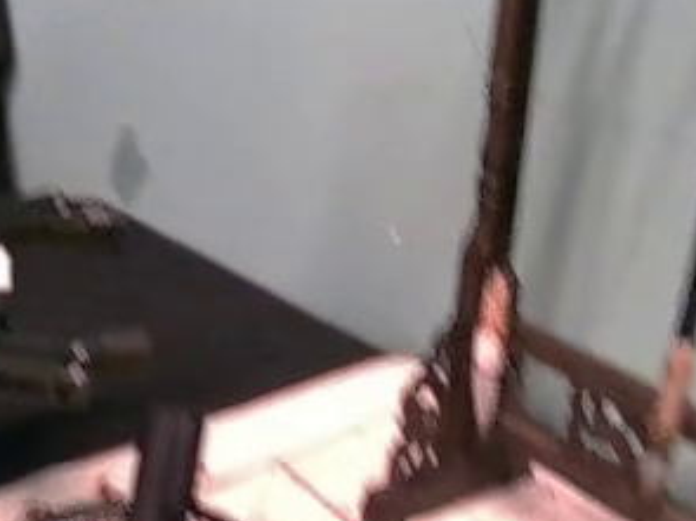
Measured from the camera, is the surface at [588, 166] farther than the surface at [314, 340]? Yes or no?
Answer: No
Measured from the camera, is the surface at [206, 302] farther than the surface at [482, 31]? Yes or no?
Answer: Yes
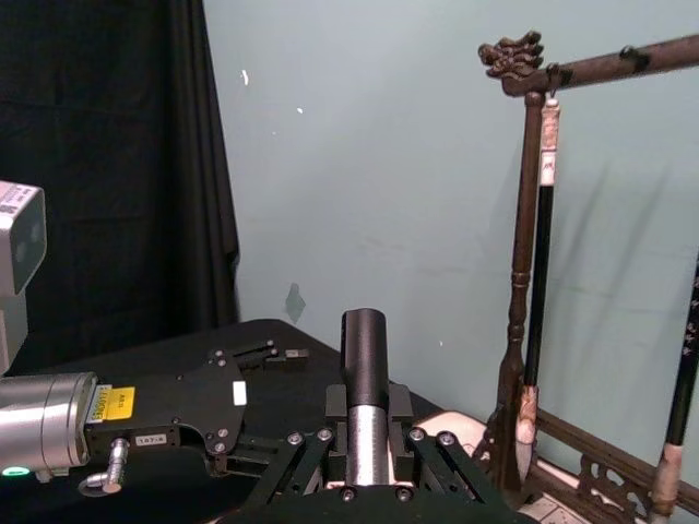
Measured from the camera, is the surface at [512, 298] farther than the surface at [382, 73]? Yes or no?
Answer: No
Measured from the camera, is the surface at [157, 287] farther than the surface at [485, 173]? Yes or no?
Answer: Yes
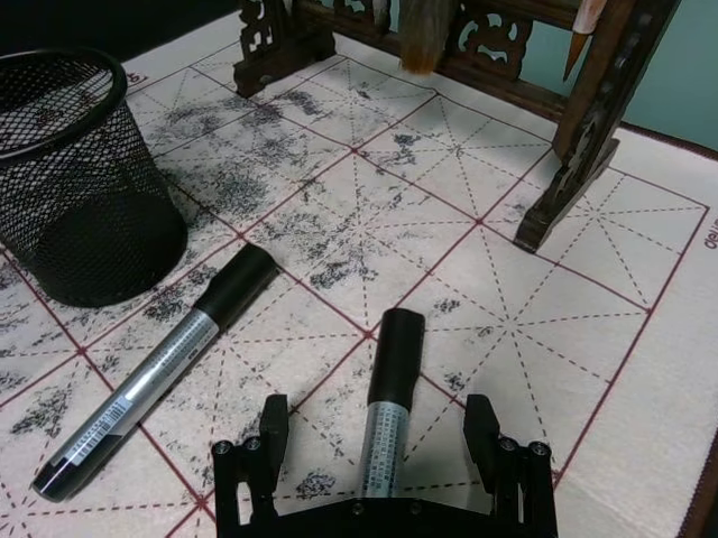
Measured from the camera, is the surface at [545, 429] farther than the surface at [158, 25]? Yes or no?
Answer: No
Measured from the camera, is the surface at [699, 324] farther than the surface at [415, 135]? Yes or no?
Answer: No
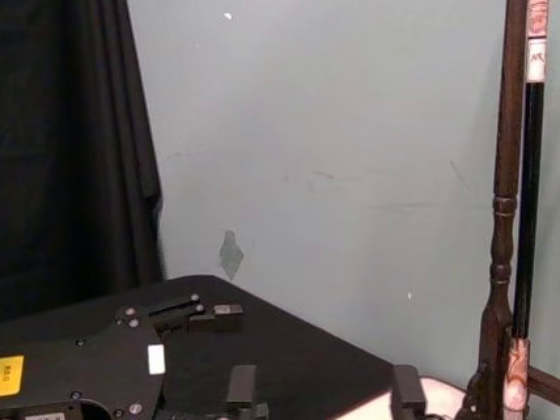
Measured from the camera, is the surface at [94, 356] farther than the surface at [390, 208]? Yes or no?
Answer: No
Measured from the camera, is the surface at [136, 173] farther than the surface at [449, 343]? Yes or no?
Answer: Yes
